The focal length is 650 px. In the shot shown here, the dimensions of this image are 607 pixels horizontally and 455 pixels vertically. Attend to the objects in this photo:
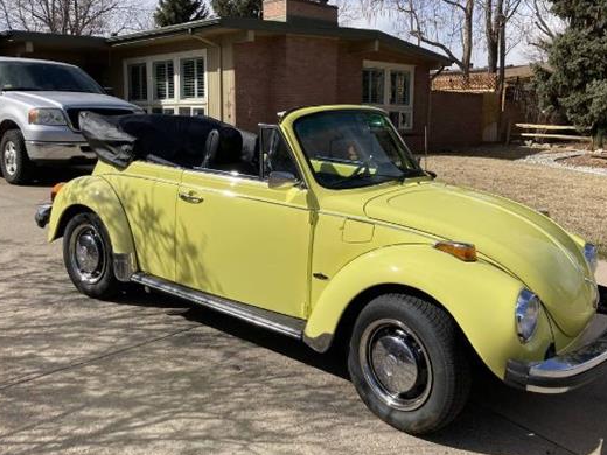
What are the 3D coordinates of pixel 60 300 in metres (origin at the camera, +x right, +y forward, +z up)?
(-1.99, 5.34, -0.60)

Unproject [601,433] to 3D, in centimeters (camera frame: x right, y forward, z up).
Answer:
(162, 356, -112)

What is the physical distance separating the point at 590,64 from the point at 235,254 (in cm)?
1729

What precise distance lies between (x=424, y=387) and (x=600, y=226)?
6.29m

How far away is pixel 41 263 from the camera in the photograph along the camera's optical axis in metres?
6.38

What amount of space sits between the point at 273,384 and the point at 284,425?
0.50 meters

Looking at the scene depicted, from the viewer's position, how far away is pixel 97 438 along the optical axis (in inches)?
130

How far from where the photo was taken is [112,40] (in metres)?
18.2

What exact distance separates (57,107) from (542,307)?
8523mm

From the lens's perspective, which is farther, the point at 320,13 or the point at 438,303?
the point at 320,13

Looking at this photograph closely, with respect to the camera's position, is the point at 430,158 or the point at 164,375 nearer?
the point at 164,375

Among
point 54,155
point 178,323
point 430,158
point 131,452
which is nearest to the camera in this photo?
point 131,452

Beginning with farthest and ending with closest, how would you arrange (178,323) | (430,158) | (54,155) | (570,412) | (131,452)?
(430,158) → (54,155) → (178,323) → (570,412) → (131,452)

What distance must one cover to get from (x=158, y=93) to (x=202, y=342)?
1480 centimetres

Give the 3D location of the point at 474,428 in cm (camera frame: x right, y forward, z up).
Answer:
(93, 356, -109)

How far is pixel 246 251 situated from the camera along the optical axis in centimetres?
422

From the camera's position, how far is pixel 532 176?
14223 mm

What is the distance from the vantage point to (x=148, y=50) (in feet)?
59.5

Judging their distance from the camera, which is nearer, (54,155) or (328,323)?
(328,323)

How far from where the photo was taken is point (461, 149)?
21.5 metres

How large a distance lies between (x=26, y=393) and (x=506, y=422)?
272cm

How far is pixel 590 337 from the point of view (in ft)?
11.7

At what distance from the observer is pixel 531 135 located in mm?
25158
